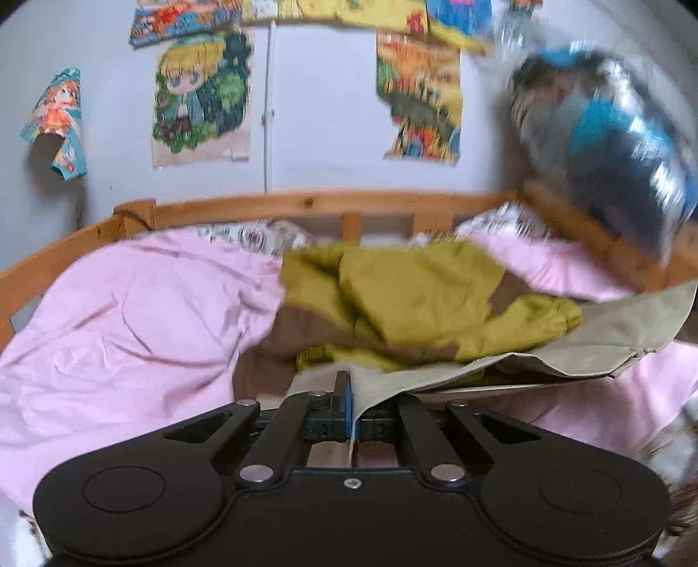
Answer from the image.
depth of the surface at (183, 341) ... 35.2 cm.
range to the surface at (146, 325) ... 33.8 cm.
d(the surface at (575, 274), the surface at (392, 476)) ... 71.9 cm.
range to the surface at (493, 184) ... 91.3 cm.
